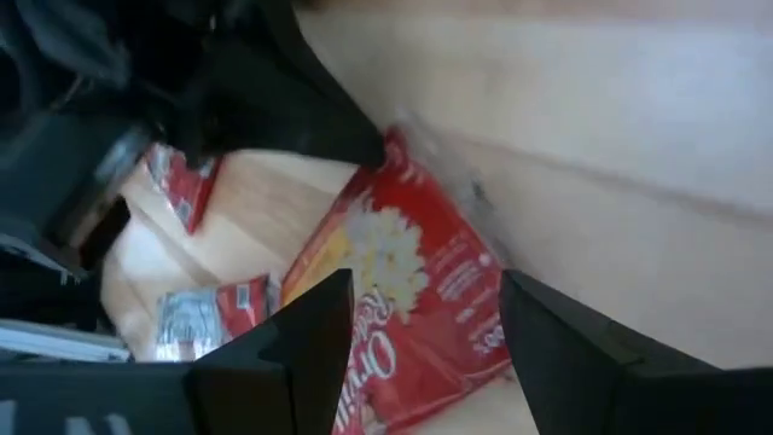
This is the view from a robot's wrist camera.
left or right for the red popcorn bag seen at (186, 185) left
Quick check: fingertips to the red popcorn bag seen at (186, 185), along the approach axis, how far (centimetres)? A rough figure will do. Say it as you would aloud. twenty-two centimetres
